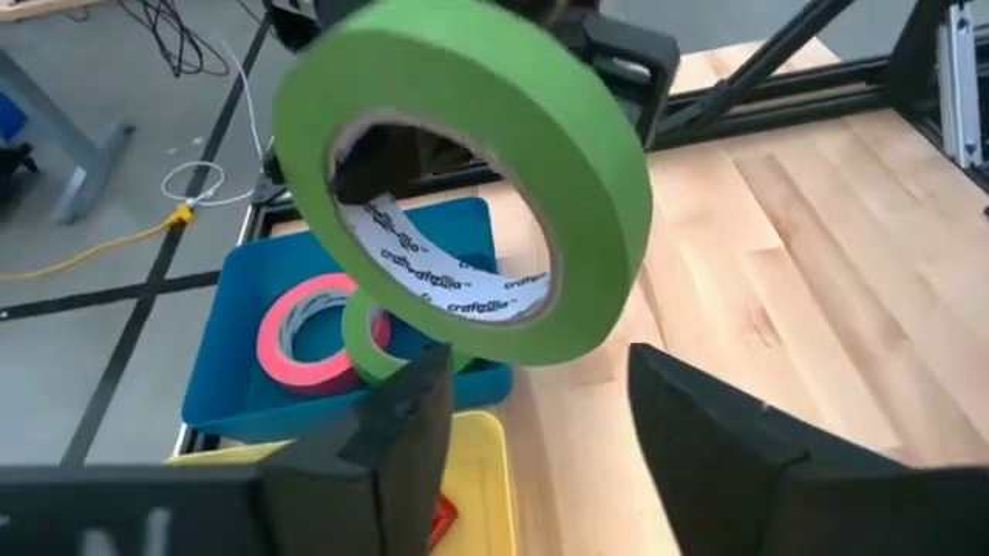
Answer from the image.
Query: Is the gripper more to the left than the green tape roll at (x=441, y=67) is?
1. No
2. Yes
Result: 1.
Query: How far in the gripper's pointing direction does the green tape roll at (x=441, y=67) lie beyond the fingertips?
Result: 2.3 cm
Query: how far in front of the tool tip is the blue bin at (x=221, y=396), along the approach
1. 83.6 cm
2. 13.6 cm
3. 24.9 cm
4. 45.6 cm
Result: 3.
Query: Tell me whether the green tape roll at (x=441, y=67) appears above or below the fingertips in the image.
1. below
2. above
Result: 2.
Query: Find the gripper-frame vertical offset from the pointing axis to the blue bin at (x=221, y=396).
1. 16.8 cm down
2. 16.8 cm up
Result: 1.
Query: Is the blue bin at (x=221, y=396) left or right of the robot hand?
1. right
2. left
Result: 2.
